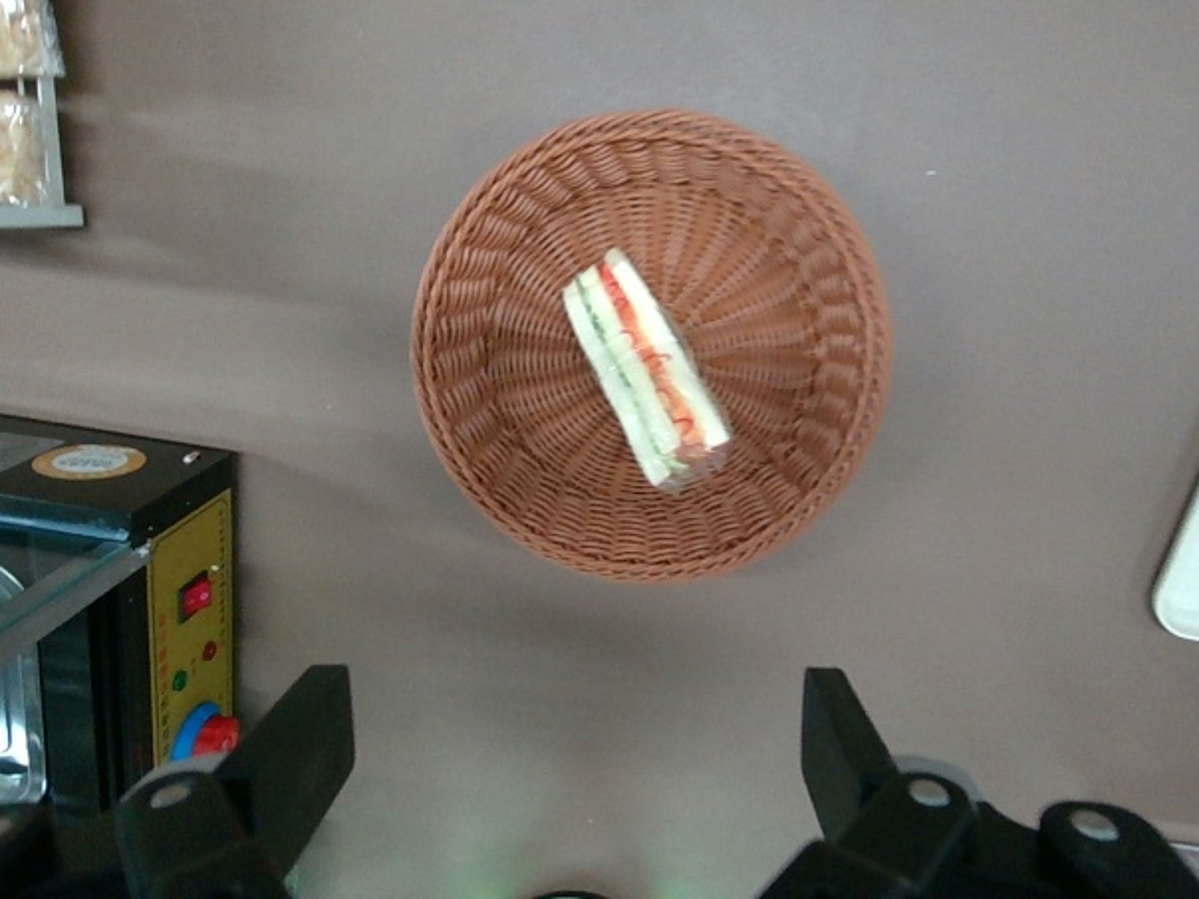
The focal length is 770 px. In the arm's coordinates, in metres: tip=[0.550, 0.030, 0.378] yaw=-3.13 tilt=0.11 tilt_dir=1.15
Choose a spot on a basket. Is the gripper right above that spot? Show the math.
Basket: at (650, 342)
Going straight down, the gripper lands at: (638, 396)
Error right in the image ≈ 0.006 m
Error up in the image ≈ 0.028 m
Image right, in the arm's axes = (cos(yaw), sin(yaw)) = (cos(-3.13), sin(-3.13)) = (-1.000, -0.012)
Image up, in the arm's axes = (-sin(yaw), cos(yaw)) = (0.012, -1.000)
Move = error right · image right + error up · image up = 0.006 · (-1.000, -0.012) + 0.028 · (0.012, -1.000) = (-0.006, -0.028) m
New position = tip + move = (0.550, 0.030) + (-0.006, -0.028) = (0.544, 0.002) m
Distance to move = √((-0.006)² + (-0.028)²) = 0.029 m
Lined up (within 0.02 m)? 0.029 ≥ 0.02, so no
